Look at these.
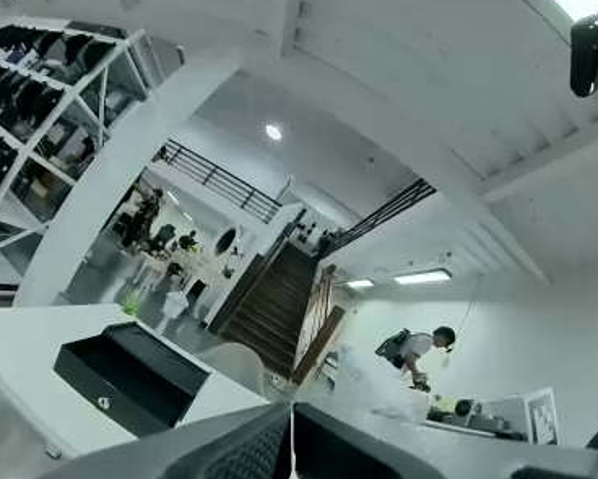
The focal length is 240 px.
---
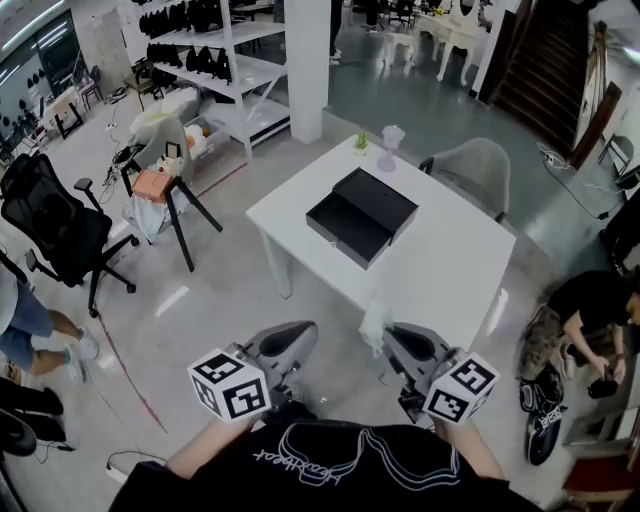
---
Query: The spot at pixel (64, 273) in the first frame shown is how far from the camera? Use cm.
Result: approx. 127.8 cm
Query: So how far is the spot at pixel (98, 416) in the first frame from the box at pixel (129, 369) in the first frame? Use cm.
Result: approx. 13.8 cm
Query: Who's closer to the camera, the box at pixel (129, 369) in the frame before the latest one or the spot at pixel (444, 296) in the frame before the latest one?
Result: the box at pixel (129, 369) in the frame before the latest one
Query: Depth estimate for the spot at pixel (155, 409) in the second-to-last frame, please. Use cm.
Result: approx. 34.7 cm
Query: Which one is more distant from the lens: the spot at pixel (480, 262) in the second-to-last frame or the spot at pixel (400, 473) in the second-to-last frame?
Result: the spot at pixel (480, 262) in the second-to-last frame
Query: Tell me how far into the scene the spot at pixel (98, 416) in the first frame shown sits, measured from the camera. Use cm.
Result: approx. 25.3 cm
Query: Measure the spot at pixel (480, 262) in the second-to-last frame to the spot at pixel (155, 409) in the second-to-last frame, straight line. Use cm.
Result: approx. 351.7 cm
